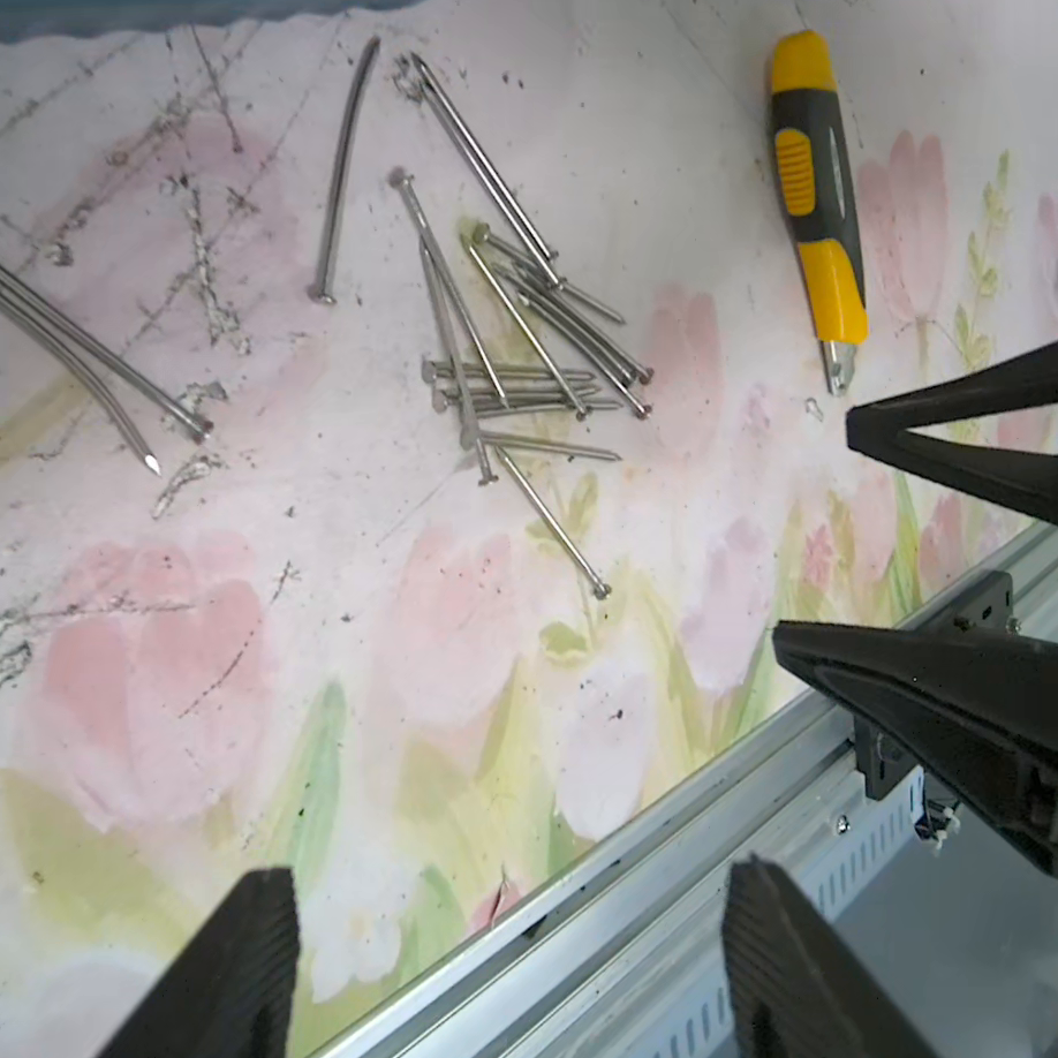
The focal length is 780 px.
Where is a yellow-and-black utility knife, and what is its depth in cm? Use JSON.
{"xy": [806, 103], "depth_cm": 32.9}
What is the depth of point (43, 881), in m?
0.189
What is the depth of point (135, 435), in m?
0.193
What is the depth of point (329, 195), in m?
0.221
